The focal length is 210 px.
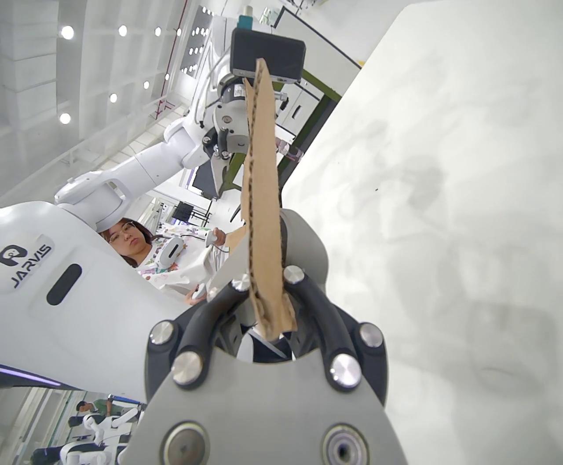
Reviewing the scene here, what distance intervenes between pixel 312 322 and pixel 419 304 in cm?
22.2

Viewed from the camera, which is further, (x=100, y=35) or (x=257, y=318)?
(x=100, y=35)

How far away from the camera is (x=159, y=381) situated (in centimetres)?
5.8

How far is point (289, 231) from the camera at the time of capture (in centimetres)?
10.4

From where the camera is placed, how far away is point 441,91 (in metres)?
0.292

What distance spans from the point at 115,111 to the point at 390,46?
21.373ft

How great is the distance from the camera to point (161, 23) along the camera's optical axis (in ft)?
16.368

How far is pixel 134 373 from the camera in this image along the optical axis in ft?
1.205

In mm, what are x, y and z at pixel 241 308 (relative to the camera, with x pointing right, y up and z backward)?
(-13, -33, -80)

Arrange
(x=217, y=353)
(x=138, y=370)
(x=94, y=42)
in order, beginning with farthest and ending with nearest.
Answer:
(x=94, y=42), (x=138, y=370), (x=217, y=353)

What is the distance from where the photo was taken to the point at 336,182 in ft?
1.550

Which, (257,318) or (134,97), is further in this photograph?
(134,97)

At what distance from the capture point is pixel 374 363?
2.45 inches

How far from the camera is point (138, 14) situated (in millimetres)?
4221

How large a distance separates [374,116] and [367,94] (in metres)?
0.092

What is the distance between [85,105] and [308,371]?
241.34 inches

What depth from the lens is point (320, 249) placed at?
0.103 meters

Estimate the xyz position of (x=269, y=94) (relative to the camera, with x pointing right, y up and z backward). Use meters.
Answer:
(-0.003, 0.052, -0.086)

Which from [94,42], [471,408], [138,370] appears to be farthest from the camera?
[94,42]

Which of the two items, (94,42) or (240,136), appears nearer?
(240,136)

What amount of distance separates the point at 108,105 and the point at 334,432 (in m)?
6.627

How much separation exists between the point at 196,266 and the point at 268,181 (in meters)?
0.932

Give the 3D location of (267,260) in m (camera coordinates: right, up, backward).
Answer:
(-0.004, -0.015, -0.082)
